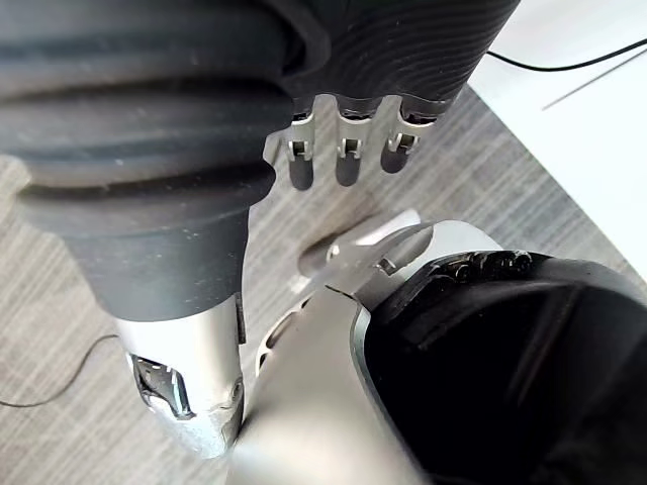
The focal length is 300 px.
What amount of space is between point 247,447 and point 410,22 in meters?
0.11

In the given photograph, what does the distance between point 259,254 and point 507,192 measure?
0.51 m

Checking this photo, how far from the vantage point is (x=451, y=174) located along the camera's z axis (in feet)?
1.96

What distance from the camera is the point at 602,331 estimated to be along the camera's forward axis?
2.92 inches

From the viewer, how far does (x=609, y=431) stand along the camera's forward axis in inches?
2.54

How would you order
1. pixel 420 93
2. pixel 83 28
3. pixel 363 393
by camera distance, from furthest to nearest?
pixel 420 93 → pixel 363 393 → pixel 83 28

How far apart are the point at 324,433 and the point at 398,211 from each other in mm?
573

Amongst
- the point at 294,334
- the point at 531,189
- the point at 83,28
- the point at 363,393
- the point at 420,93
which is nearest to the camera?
the point at 83,28

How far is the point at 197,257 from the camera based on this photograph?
0.167 feet

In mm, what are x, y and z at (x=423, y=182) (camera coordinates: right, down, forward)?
(211, -143, 596)

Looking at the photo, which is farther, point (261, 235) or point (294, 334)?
point (261, 235)

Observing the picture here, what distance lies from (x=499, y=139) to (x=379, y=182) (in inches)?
9.66

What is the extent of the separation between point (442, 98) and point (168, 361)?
10.6cm

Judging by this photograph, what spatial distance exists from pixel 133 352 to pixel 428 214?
61.6 cm

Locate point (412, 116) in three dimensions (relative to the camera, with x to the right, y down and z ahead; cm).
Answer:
(3.9, -5.6, 12.2)

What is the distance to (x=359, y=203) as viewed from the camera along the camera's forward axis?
60.5 cm

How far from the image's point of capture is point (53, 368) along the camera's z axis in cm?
66.8

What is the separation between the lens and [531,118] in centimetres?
54.3

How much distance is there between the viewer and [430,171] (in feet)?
1.95

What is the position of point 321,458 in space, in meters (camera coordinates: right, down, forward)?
(0.001, 0.040, 0.060)

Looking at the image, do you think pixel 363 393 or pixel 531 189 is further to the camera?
pixel 531 189

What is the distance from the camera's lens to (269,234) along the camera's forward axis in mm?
613

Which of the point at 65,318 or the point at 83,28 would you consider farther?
the point at 65,318
